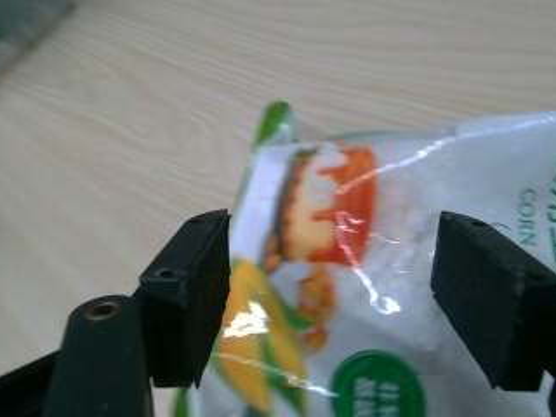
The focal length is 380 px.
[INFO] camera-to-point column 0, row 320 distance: 21.4 cm
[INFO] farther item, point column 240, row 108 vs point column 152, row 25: Point column 152, row 25
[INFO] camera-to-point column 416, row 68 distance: 20.3 cm
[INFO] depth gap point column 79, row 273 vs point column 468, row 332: 13.5 cm
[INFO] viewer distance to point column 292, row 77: 23.1 cm
